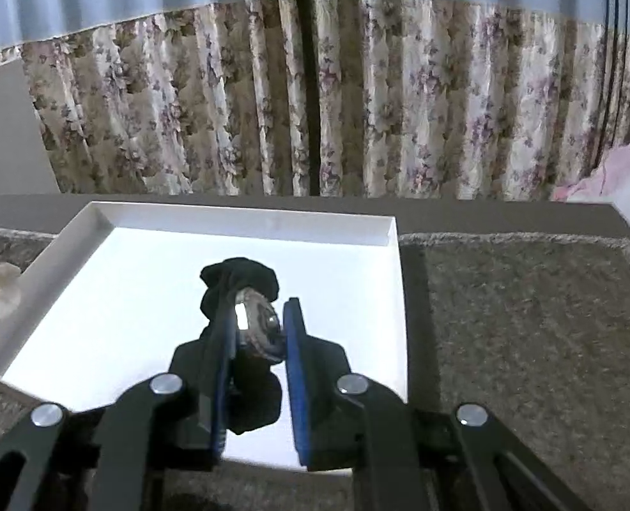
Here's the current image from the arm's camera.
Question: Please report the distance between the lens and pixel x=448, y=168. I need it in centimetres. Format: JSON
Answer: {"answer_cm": 150.6}

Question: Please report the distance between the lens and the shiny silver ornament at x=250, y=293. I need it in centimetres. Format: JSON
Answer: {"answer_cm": 12.0}

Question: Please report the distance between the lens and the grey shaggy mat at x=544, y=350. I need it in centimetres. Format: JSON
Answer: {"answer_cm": 27.7}

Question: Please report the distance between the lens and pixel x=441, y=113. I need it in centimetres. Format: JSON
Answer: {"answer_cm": 135.1}

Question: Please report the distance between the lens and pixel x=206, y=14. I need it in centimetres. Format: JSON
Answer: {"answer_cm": 116.2}

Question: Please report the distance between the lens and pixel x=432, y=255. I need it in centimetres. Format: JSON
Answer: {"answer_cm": 37.4}

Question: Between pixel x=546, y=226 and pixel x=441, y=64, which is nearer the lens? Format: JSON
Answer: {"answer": "pixel x=546, y=226"}

